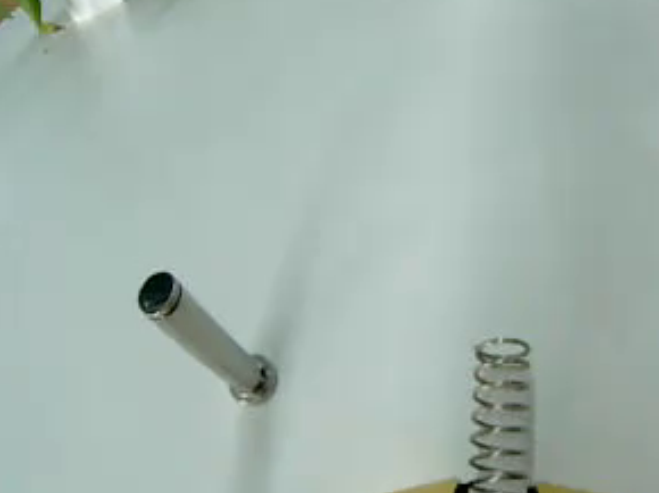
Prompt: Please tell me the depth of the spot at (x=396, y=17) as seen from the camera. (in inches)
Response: around 10.6 in

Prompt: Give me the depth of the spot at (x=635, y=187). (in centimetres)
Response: around 15.7 cm

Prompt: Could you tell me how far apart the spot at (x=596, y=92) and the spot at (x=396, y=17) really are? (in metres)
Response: around 0.132 m

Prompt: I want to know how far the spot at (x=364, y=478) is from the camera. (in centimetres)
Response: around 12.7 cm

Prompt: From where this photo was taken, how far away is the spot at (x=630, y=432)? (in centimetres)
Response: around 11.0 cm

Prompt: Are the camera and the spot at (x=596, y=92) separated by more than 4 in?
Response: yes

